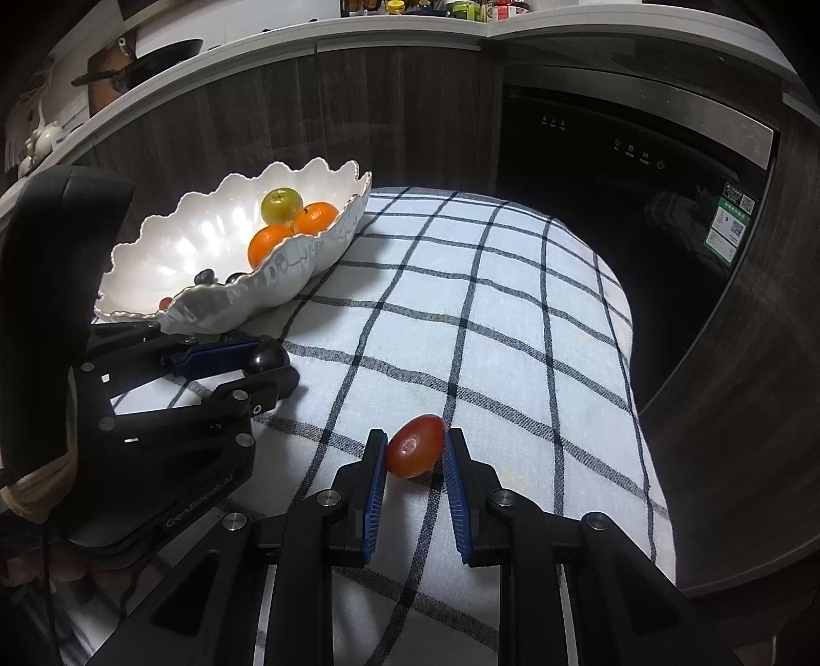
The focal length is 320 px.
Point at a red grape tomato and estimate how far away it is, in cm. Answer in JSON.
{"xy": [414, 451], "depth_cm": 11.3}
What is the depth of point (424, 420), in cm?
12.2
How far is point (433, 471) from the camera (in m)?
0.137
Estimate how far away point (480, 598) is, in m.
0.095
